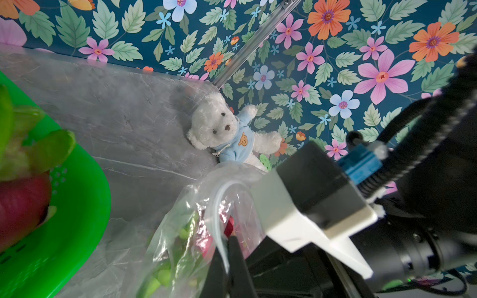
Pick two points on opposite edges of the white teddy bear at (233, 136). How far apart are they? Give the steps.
True span ≈ 17.0 cm
Endpoints: (226, 160), (244, 107)
Span in the image = √((244 − 226)² + (160 − 107)²) = 56 px
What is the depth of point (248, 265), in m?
0.124
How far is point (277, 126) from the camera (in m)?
0.708
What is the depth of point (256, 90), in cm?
71.4
